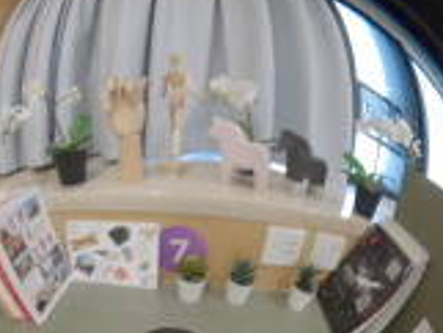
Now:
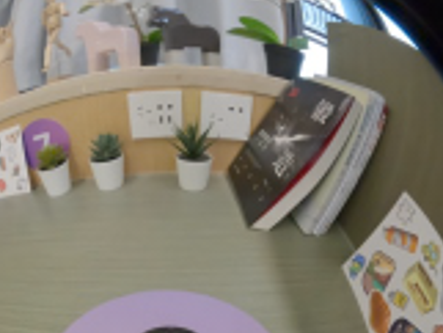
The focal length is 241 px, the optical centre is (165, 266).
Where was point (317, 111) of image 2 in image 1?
[390, 267]
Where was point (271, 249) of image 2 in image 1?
out of view
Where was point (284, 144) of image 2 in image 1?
[365, 286]
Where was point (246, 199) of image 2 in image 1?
[332, 320]
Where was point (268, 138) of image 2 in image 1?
[352, 276]
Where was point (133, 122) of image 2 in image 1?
[265, 251]
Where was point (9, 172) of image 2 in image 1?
[135, 264]
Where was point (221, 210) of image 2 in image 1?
[318, 329]
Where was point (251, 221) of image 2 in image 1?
out of view
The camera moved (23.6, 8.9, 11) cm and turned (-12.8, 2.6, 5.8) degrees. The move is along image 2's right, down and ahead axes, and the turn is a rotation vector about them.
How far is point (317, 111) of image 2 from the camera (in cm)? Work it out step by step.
Same point in image 1: (390, 267)
Lens distortion: too large to triangulate
Depth by eye ≈ 21.5 cm
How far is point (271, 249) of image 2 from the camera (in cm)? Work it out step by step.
Same point in image 1: out of view, so can't triangulate
Depth by eye ≈ 29.7 cm
